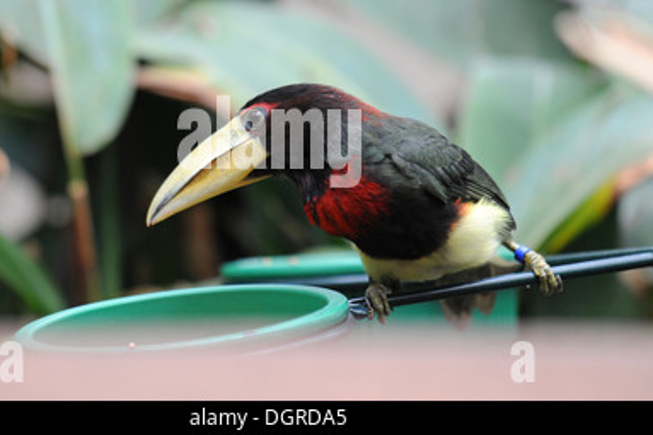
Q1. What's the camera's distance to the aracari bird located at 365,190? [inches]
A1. 25.7 inches

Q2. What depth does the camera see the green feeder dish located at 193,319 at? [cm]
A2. 69.0 centimeters

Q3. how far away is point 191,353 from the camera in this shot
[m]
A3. 0.549 meters

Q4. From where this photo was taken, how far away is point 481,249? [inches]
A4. 28.5 inches

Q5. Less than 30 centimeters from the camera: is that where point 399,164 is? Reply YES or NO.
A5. NO

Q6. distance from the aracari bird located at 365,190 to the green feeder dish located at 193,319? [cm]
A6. 11.1 centimeters

